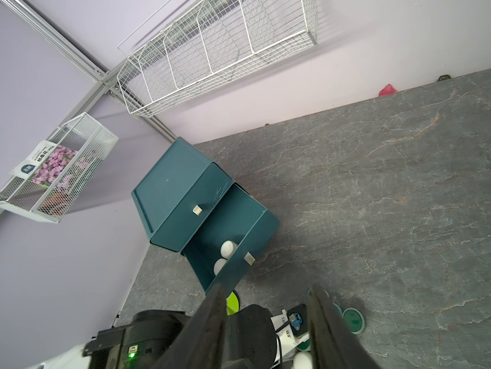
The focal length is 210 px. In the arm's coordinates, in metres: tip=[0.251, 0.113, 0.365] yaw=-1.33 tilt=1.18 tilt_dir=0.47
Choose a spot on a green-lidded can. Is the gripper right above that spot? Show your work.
Green-lidded can: at (353, 318)
Where the gripper would land: (366, 337)
Offset right in the image ~ -0.010 m
Offset up in the image ~ 0.023 m
Image right, in the arm's axes = (cos(yaw), sin(yaw)) = (cos(-1.33), sin(-1.33)) = (0.238, -0.971)
Image up, in the arm's axes = (-sin(yaw), cos(yaw)) = (0.971, 0.238)
Move = offset right * image right + offset up * image up = -0.010 * (0.238, -0.971) + 0.023 * (0.971, 0.238) = (0.020, 0.015) m
Goal = tip + move = (0.251, 0.113) + (0.020, 0.015) = (0.271, 0.128) m
Distance to move = sqrt(0.020**2 + 0.015**2) = 0.025 m
Lined up (within 0.02 m)? 0.025 >= 0.02, so no
